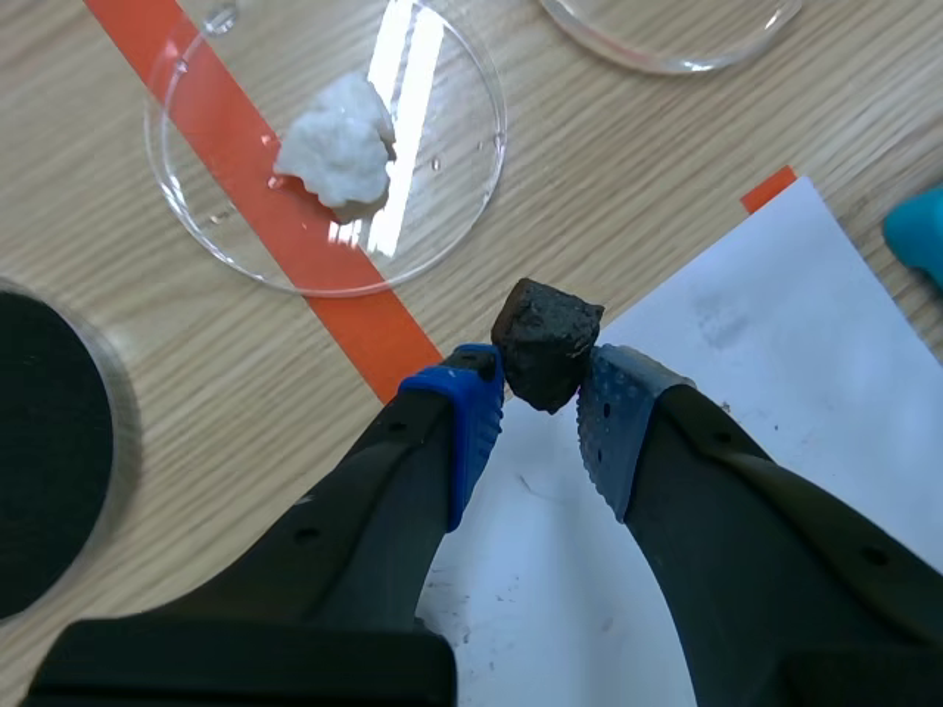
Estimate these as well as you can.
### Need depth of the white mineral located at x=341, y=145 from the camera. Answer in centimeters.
around 14.2 cm

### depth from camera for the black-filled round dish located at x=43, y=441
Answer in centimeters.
around 14.0 cm

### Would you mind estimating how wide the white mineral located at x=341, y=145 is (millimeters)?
around 25 mm

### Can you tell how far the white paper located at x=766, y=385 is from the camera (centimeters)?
around 16.1 cm

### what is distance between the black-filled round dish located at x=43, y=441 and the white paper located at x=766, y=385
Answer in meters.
around 0.188 m

